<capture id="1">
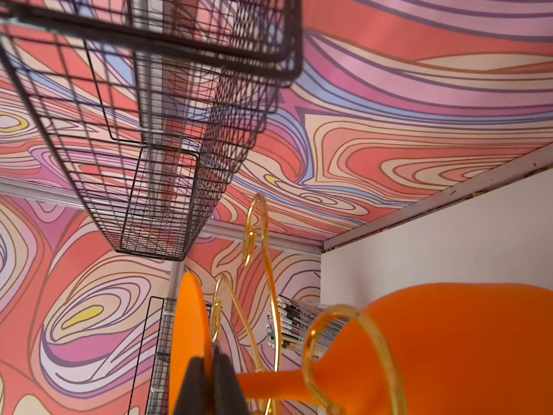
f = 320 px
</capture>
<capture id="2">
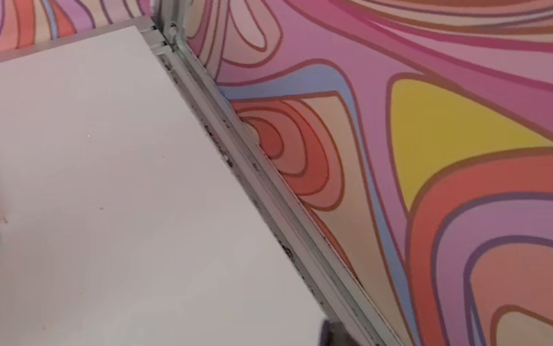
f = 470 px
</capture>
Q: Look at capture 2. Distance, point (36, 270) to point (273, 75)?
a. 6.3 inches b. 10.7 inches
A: b
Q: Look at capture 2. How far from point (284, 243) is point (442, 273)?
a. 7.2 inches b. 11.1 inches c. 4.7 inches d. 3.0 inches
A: c
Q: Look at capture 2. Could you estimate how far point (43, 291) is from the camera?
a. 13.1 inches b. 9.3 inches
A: a
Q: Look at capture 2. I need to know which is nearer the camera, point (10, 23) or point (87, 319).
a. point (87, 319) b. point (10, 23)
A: a
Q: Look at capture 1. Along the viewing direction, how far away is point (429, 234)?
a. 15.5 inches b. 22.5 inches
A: b
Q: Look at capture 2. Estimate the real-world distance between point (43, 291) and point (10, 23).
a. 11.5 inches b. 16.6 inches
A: a
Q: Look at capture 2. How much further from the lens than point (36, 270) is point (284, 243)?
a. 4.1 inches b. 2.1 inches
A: a
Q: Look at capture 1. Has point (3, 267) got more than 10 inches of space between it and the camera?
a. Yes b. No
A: a
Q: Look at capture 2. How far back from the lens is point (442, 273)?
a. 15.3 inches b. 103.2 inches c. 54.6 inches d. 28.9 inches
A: a
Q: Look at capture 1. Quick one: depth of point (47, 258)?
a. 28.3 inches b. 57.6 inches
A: a
